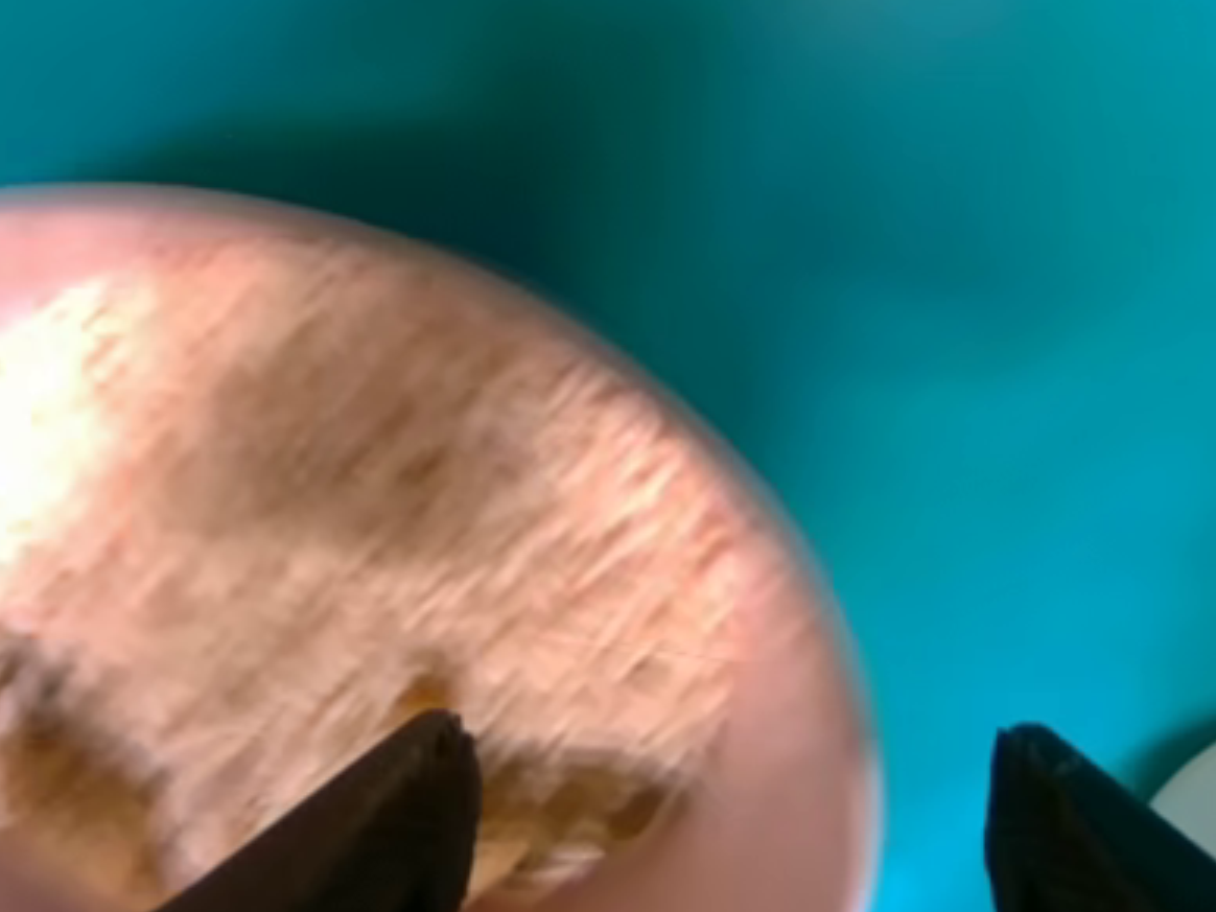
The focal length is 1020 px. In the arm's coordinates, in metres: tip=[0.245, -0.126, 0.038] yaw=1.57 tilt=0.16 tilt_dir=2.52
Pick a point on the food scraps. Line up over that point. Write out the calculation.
Food scraps: at (299, 509)
Spot straight below the gripper: (705, 600)
Offset right in the picture ≈ -0.045 m
Offset up in the picture ≈ 0.015 m
Picture right, in the arm's axes = (cos(yaw), sin(yaw)) = (cos(1.57), sin(1.57)) = (0.001, 1.000)
Picture up, in the arm's axes = (-sin(yaw), cos(yaw)) = (-1.000, 0.001)
Move = offset right × picture right + offset up × picture up = -0.045 × (0.001, 1.000) + 0.015 × (-1.000, 0.001) = (-0.015, -0.045) m
Goal = tip + move = (0.245, -0.126) + (-0.015, -0.045) = (0.230, -0.171) m
Length of the move = √((-0.015)² + (-0.045)²) = 0.047 m
Lined up already (within 0.02 m)? 0.047 ≥ 0.02, so no
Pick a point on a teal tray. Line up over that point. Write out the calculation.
Teal tray: at (1079, 214)
Spot straight below the gripper: (705, 600)
Offset right in the picture ≈ 0.047 m
Offset up in the picture ≈ 0.044 m
Picture right, in the arm's axes = (cos(yaw), sin(yaw)) = (cos(1.57), sin(1.57)) = (0.001, 1.000)
Picture up, in the arm's axes = (-sin(yaw), cos(yaw)) = (-1.000, 0.001)
Move = offset right × picture right + offset up × picture up = 0.047 × (0.001, 1.000) + 0.044 × (-1.000, 0.001) = (-0.044, 0.047) m
Goal = tip + move = (0.245, -0.126) + (-0.044, 0.047) = (0.201, -0.079) m
Length of the move = √((-0.044)² + 0.047²) = 0.064 m
Lined up already (within 0.02 m)? 0.064 ≥ 0.02, so no
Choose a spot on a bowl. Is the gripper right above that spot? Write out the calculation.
Bowl: at (813, 665)
Spot straight below the gripper: (705, 600)
Offset right in the picture ≈ 0.013 m
Offset up in the picture ≈ -0.009 m
Picture right, in the arm's axes = (cos(yaw), sin(yaw)) = (cos(1.57), sin(1.57)) = (0.001, 1.000)
Picture up, in the arm's axes = (-sin(yaw), cos(yaw)) = (-1.000, 0.001)
Move = offset right × picture right + offset up × picture up = 0.013 × (0.001, 1.000) + (-0.009) × (-1.000, 0.001) = (0.009, 0.013) m
Goal = tip + move = (0.245, -0.126) + (0.009, 0.013) = (0.254, -0.113) m
Length of the move = √(0.009² + 0.013²) = 0.016 m
Lined up (within 0.02 m)? 0.016 < 0.02, so yes
